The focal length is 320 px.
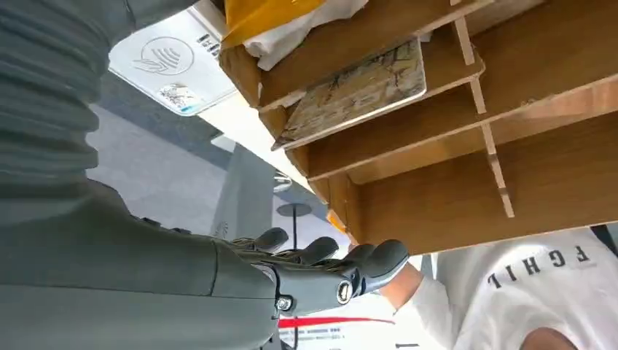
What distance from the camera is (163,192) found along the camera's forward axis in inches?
82.34

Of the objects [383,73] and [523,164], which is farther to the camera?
[523,164]

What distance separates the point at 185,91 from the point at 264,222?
123.0 centimetres

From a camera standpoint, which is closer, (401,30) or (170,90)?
(401,30)

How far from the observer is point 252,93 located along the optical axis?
16.2 cm

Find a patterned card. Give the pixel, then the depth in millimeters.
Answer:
(357,90), 114 millimeters

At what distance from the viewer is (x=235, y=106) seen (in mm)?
277

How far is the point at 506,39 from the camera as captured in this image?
15.5 centimetres

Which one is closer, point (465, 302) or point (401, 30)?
point (401, 30)

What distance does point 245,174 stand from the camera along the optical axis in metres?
1.408

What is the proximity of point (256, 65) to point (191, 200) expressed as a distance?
7.365 ft

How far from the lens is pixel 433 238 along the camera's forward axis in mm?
209

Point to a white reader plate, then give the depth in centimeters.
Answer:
[171, 63], 19.9 centimeters

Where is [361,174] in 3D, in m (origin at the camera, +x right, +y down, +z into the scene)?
(0.040, -0.002, 0.245)

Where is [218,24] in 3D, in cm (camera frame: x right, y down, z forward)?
(-5.2, -8.8, 18.0)

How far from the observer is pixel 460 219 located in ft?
0.672

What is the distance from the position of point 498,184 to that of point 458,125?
0.048 metres

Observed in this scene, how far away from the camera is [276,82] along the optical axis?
164 millimetres

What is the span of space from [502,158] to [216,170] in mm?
1823
